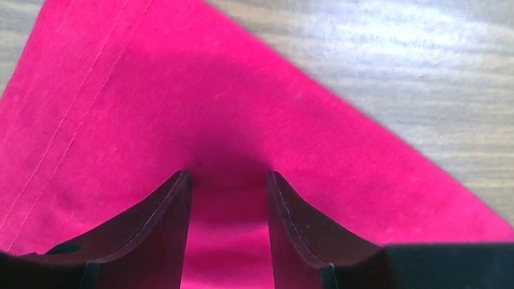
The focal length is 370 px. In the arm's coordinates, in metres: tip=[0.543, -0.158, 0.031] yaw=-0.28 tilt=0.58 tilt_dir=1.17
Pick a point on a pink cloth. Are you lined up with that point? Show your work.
Pink cloth: pixel (138, 85)
Where the gripper would land: (226, 172)
Offset right in the picture ≈ -0.034 m
Offset up in the picture ≈ 0.037 m
Picture right, in the arm's axes = (cos(yaw), sin(yaw)) = (cos(-0.28), sin(-0.28)) = (0.961, -0.276)
Picture up, in the arm's axes = (-sin(yaw), cos(yaw)) = (0.276, 0.961)
Move = offset right · picture right + offset up · picture up = -0.034 · (0.961, -0.276) + 0.037 · (0.276, 0.961) = (-0.022, 0.045) m
New position = tip + move = (0.543, -0.158) + (-0.022, 0.045) = (0.521, -0.113) m
Distance to move = √((-0.022)² + 0.045²) = 0.050 m
Lined up (within 0.02 m)? 0.050 ≥ 0.02, so no
